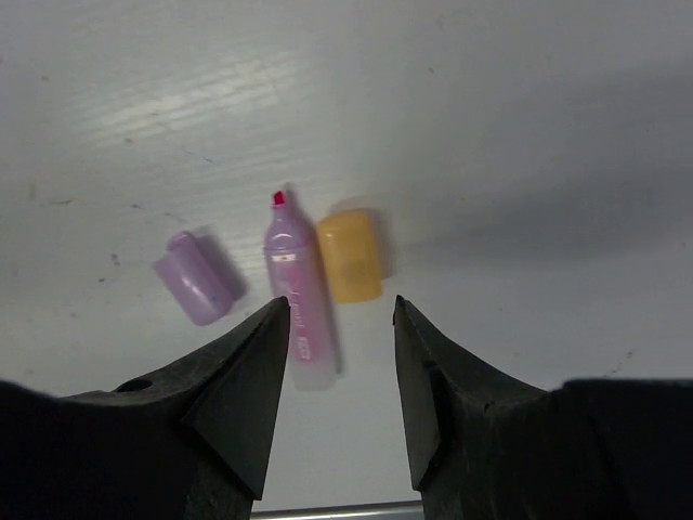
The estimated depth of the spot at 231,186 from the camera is 0.201 m.
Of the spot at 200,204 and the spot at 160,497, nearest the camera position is the spot at 160,497.
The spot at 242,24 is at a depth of 0.177 m.
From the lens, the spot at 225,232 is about 0.209 m away.
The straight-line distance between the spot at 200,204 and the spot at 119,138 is 0.048 m.
